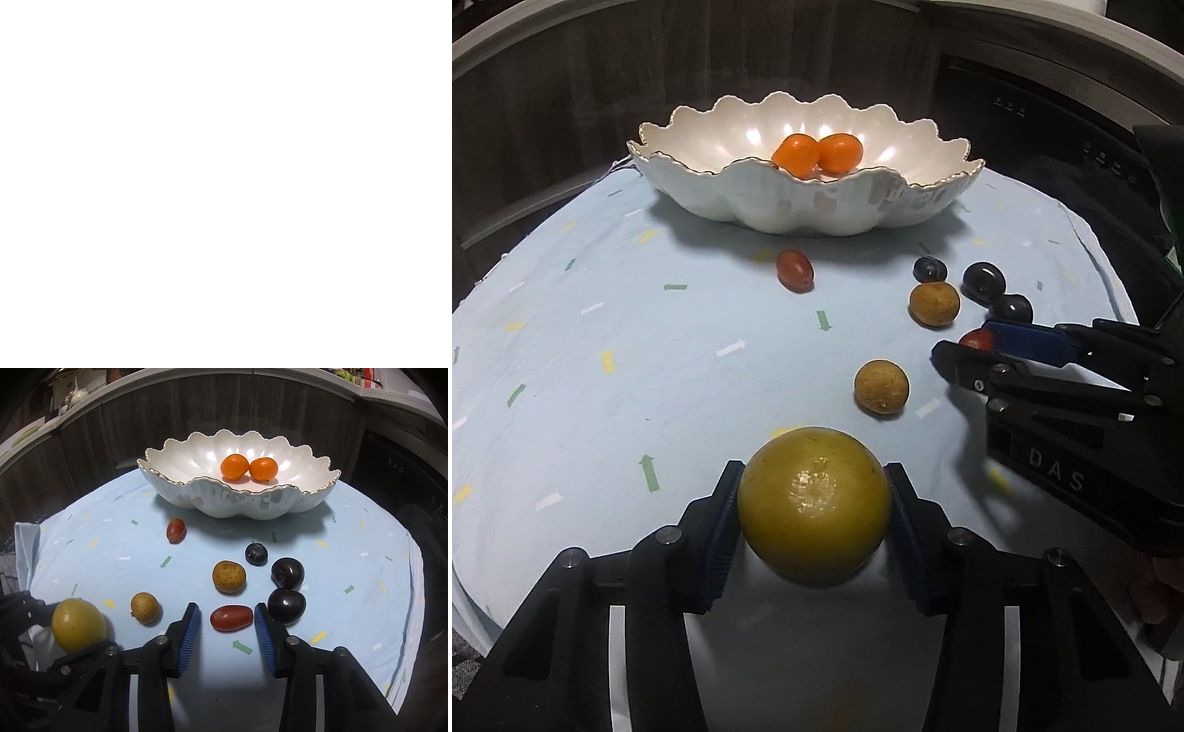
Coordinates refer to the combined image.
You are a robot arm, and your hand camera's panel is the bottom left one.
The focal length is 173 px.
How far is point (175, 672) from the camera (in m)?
0.061
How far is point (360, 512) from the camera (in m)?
0.226
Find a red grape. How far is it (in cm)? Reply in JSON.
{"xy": [175, 530], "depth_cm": 16.9}
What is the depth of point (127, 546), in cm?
17.2
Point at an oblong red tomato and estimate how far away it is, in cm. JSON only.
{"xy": [231, 617], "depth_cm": 11.2}
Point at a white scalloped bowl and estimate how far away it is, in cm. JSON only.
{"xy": [224, 502], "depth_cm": 14.2}
